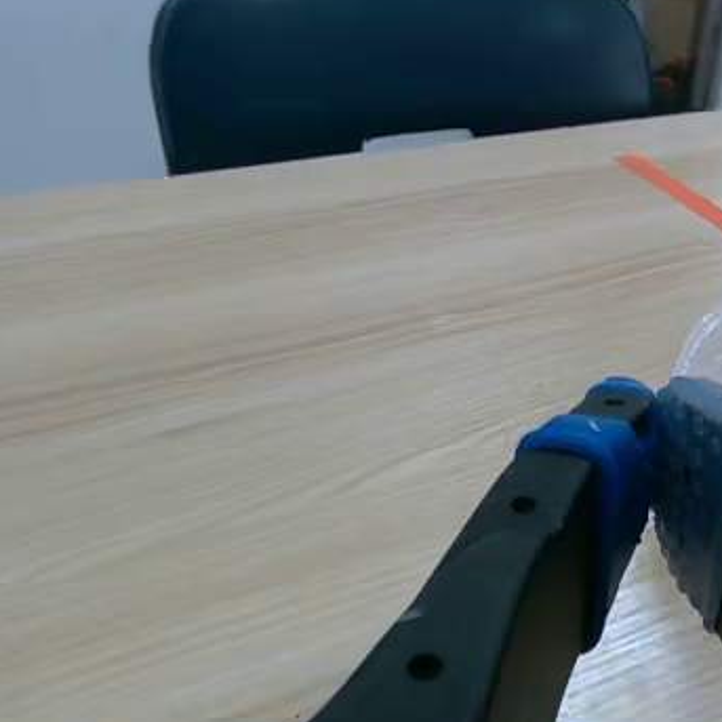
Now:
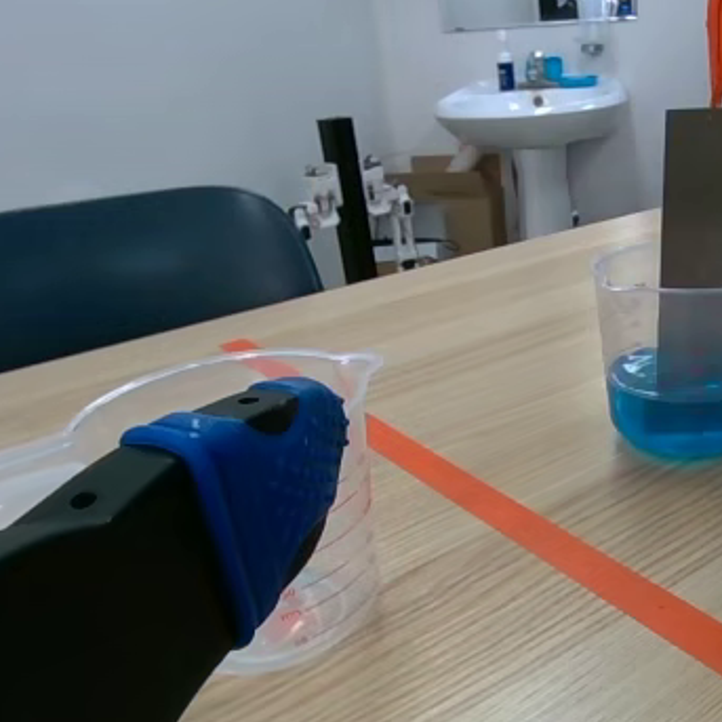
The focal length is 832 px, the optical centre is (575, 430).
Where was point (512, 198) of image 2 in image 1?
[717, 5]
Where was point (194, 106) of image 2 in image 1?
out of view
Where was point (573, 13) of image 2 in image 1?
out of view
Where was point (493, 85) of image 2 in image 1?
out of view
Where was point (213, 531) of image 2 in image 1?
on the gripper
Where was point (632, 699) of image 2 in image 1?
out of view
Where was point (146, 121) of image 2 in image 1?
out of view
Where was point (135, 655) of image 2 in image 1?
on the gripper
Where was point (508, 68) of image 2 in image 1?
out of view
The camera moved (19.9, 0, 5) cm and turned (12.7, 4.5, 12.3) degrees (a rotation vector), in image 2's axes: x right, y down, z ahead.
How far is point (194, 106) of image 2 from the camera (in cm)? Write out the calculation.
Match in image 1: out of view, so can't triangulate
Estimated depth ≈ 203.5 cm
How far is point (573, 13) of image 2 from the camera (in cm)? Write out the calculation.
Match in image 1: out of view, so can't triangulate
Estimated depth ≈ 264.6 cm
